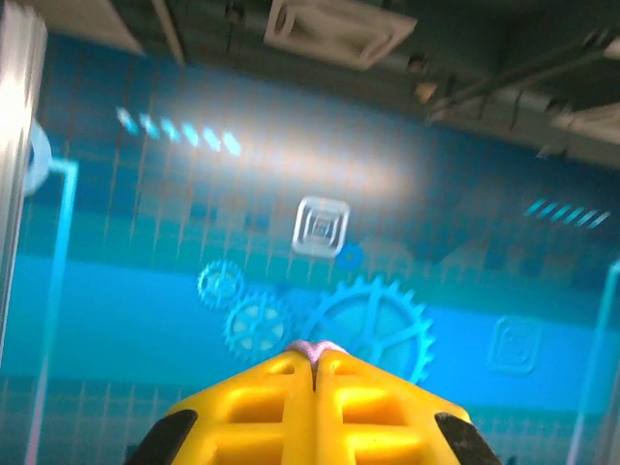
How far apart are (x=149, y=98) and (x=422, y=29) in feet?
9.314

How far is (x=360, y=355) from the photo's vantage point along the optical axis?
0.703 metres

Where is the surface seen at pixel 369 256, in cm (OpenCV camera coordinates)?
(10.9, 4.4, 68.8)

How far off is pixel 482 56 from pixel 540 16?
0.494m

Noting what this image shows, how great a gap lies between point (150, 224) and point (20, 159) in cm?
19.9

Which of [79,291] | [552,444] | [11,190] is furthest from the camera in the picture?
[552,444]

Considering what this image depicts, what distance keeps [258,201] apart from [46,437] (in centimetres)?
50.6

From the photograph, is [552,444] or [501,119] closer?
[552,444]

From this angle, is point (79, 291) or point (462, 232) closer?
point (79, 291)

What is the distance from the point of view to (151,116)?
58.5 cm

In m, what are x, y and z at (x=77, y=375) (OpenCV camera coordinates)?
(-0.372, 0.230, 0.598)

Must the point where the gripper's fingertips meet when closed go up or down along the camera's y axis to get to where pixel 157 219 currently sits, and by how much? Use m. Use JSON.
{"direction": "up", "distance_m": 0.054}

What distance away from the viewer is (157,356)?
0.623 metres

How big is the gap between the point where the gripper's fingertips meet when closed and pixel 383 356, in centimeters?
66.6

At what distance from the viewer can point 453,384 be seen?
75.0 cm

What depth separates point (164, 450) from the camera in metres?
0.054

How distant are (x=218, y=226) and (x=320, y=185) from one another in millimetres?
186

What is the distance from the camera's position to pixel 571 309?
79.0 cm

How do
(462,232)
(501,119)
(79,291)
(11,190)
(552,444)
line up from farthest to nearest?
(501,119) > (552,444) > (462,232) > (79,291) > (11,190)

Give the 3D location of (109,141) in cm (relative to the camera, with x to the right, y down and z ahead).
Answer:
(-30.7, -13.9, 57.6)

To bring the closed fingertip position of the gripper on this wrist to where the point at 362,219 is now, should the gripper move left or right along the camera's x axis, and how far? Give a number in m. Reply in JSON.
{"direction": "right", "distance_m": 0.094}

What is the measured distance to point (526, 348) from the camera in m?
0.777

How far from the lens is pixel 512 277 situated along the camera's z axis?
2.477ft

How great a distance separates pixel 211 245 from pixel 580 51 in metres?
3.183

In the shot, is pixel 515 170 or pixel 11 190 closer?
pixel 11 190

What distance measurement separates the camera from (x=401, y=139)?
67.8 cm

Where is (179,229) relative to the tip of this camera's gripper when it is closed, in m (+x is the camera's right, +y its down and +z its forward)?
(-0.213, -0.039, 0.519)
